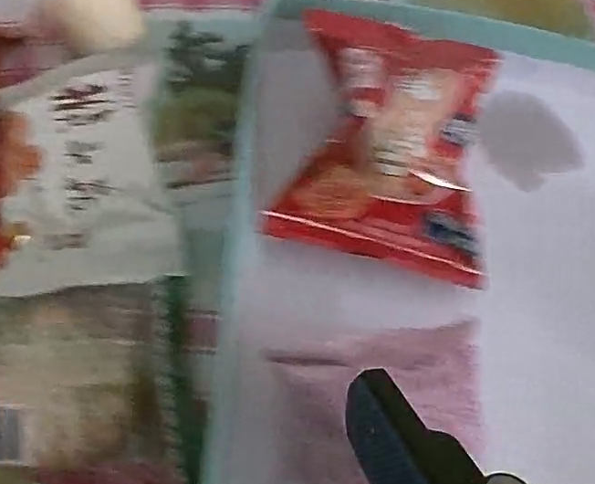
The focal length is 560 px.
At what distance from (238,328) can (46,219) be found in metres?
0.071

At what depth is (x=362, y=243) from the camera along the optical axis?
0.579ft

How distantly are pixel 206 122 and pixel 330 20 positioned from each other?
60 millimetres

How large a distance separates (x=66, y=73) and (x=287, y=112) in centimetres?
8.2

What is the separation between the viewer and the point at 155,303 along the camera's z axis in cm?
16.4

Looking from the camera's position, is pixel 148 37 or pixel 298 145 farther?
pixel 148 37

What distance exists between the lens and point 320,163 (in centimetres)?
17.4

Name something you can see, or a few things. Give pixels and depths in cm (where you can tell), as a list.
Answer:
- red packet [390, 163]: 16.4 cm
- clear packet [61, 382]
- white packet [88, 172]: 17.2 cm

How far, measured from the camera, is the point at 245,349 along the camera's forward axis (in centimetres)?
17.3

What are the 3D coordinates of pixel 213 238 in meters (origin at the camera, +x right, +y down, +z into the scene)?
(-0.028, -0.001, 0.189)

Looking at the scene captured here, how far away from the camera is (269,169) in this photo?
0.180 meters

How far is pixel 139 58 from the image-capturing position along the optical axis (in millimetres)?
193

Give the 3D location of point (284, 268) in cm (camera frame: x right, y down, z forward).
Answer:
(-0.4, 0.9, 18.4)

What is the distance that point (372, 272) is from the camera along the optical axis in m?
0.189

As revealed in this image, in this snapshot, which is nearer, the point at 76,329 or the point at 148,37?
the point at 76,329

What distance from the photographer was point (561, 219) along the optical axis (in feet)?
0.680

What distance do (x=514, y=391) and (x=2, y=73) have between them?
0.232 metres

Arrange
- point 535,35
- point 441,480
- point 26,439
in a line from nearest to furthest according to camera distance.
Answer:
point 441,480 → point 26,439 → point 535,35
